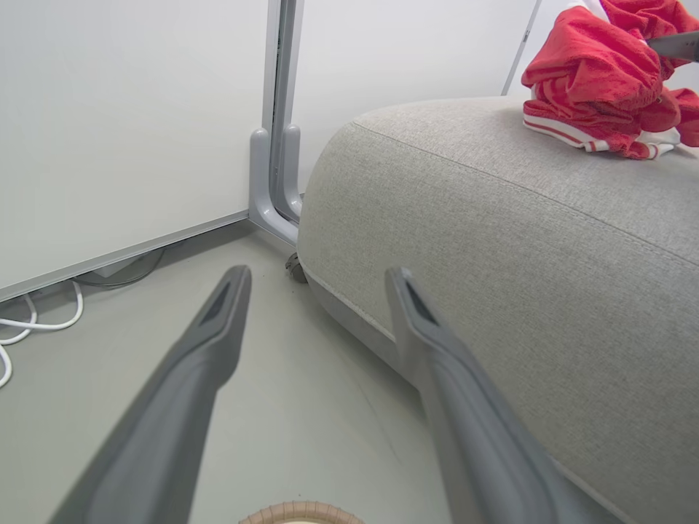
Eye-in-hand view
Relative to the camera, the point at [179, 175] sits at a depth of 21.9in.
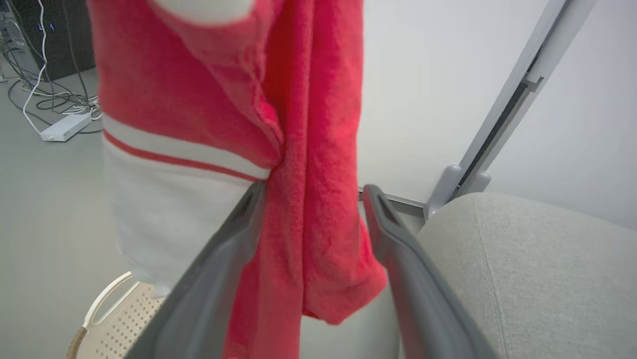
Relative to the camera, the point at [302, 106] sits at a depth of 3.6in.
